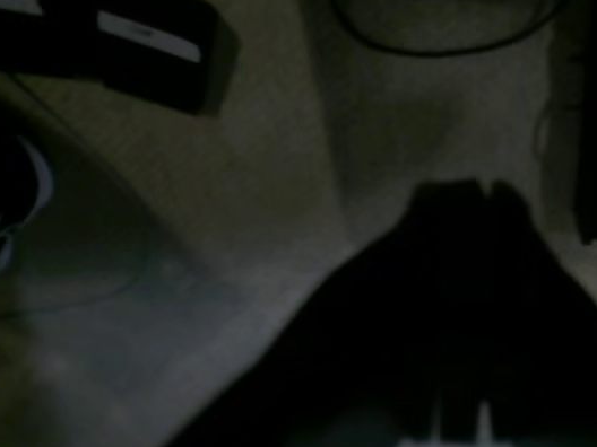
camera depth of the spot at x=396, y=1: 24.2 in.
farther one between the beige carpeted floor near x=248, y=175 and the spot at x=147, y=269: The spot at x=147, y=269.
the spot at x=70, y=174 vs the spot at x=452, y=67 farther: The spot at x=70, y=174.
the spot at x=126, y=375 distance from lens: 42.9 in.
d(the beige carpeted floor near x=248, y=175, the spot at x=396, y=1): 11.0 in.
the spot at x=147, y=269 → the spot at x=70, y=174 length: 6.3 in.
